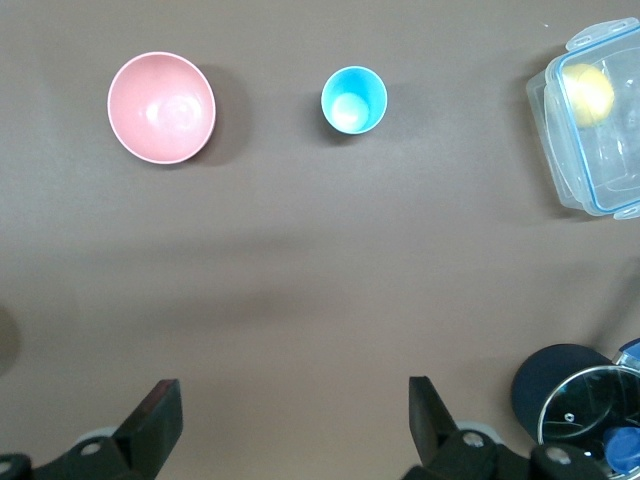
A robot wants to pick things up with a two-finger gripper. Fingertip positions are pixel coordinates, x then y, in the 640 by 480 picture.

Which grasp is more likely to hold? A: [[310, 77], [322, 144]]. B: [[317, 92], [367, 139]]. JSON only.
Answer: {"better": "B", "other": "slips"}

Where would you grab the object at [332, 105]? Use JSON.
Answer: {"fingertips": [[336, 139], [337, 68]]}

